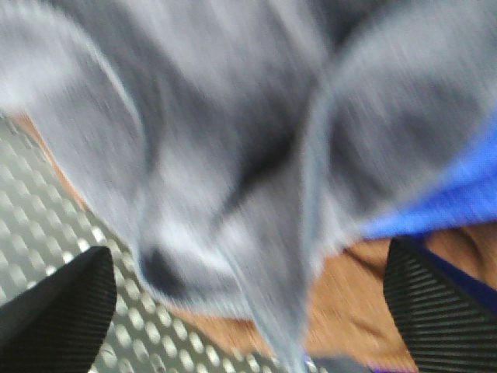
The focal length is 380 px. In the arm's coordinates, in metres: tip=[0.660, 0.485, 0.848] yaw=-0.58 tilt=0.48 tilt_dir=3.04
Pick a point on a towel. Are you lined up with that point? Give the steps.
Towel: at (233, 139)
Spot straight below the gripper: (271, 228)
Offset right in the picture: about -0.023 m
Offset up in the picture: about 0.023 m
Picture right, in the arm's axes = (cos(yaw), sin(yaw)) = (cos(-0.58), sin(-0.58)) = (0.836, -0.548)
Picture up, in the arm's axes = (-sin(yaw), cos(yaw)) = (0.548, 0.836)
Move = offset right * picture right + offset up * picture up = -0.023 * (0.836, -0.548) + 0.023 * (0.548, 0.836) = (-0.007, 0.032) m
Goal = tip + move = (0.660, 0.485) + (-0.007, 0.032) = (0.653, 0.517) m
Length of the move = sqrt((-0.007)^2 + 0.032^2) = 0.033 m
Lined up (within 0.02 m)? 0.033 >= 0.02, so no
